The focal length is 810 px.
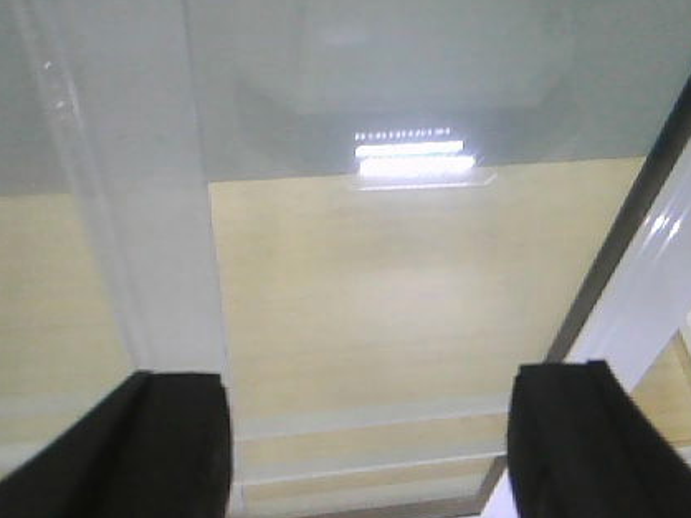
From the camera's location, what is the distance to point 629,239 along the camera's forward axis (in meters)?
0.55

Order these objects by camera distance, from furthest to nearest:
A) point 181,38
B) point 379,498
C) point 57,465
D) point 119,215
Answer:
point 379,498, point 119,215, point 181,38, point 57,465

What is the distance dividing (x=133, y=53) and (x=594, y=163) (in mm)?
275

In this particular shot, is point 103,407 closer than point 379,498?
Yes

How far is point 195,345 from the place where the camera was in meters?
0.60

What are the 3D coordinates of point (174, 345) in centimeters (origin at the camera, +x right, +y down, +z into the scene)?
(-12.2, 6.1, 59.4)

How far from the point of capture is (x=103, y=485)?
9.4cm

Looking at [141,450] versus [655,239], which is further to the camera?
[655,239]

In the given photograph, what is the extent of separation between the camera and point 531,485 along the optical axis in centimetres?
10.3

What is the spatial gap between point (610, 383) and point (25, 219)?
17.22 inches

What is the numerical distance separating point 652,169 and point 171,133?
287 millimetres

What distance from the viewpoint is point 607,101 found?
44.5 centimetres

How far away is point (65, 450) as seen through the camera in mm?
97

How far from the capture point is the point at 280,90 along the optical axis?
0.41m

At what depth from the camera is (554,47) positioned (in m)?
0.41

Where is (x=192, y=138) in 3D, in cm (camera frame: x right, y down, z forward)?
(-8.1, -6.4, 43.1)

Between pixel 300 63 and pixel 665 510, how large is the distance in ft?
1.12

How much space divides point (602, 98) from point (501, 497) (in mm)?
635

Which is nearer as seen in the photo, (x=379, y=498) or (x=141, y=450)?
(x=141, y=450)

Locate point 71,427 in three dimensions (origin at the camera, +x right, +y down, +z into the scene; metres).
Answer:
(-0.035, 0.021, 0.107)

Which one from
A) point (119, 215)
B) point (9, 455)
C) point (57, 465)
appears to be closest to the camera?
point (57, 465)

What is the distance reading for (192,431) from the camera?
10.4cm
